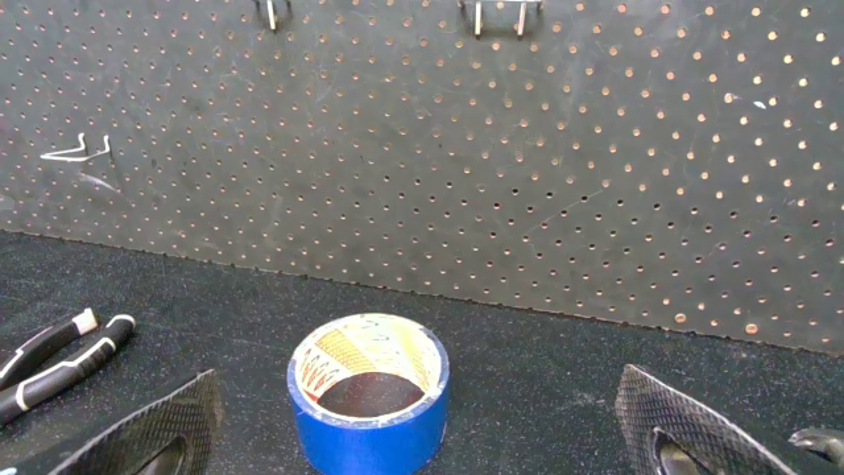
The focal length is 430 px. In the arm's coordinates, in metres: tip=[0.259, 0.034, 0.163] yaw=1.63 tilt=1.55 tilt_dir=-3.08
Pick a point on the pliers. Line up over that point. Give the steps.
Pliers: at (28, 388)
Spot straight below the gripper: below the image
Offset right in the image ~ -0.246 m
Offset up in the image ~ 0.114 m
Image right, in the arm's axes = (cos(yaw), sin(yaw)) = (cos(1.63), sin(1.63)) = (-0.059, 0.998)
Image up, in the arm's axes = (-sin(yaw), cos(yaw)) = (-0.998, -0.059)
Move = offset right * image right + offset up * image up = -0.246 * (-0.059, 0.998) + 0.114 * (-0.998, -0.059) = (-0.099, -0.252) m
Target = tip + move = (0.259, 0.034) + (-0.099, -0.252) = (0.160, -0.218) m
Distance to move = sqrt((-0.099)**2 + (-0.252)**2) = 0.271 m
Lined up before the move (within 0.02 m)? 0.271 >= 0.02, so no
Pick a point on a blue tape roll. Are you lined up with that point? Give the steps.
Blue tape roll: at (388, 443)
Spot straight below the gripper: below the image
Offset right in the image ~ -0.014 m
Offset up in the image ~ 0.070 m
Image right, in the arm's axes = (cos(yaw), sin(yaw)) = (cos(1.63), sin(1.63)) = (-0.059, 0.998)
Image up, in the arm's axes = (-sin(yaw), cos(yaw)) = (-0.998, -0.059)
Move = offset right * image right + offset up * image up = -0.014 * (-0.059, 0.998) + 0.070 * (-0.998, -0.059) = (-0.069, -0.018) m
Target = tip + move = (0.259, 0.034) + (-0.069, -0.018) = (0.190, 0.016) m
Distance to move = sqrt((-0.069)**2 + (-0.018)**2) = 0.071 m
Lined up (within 0.02 m)? 0.071 >= 0.02, so no
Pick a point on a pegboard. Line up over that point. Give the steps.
Pegboard: at (582, 169)
Spot straight below the gripper: below the image
Offset right in the image ~ 0.115 m
Offset up in the image ~ 0.230 m
Image right, in the arm's axes = (cos(yaw), sin(yaw)) = (cos(1.63), sin(1.63)) = (-0.059, 0.998)
Image up, in the arm's axes = (-sin(yaw), cos(yaw)) = (-0.998, -0.059)
Move = offset right * image right + offset up * image up = 0.115 * (-0.059, 0.998) + 0.230 * (-0.998, -0.059) = (-0.236, 0.101) m
Target = tip + move = (0.259, 0.034) + (-0.236, 0.101) = (0.023, 0.135) m
Distance to move = sqrt((-0.236)**2 + 0.101**2) = 0.257 m
Lined up before the move (within 0.02 m)? 0.257 >= 0.02, so no
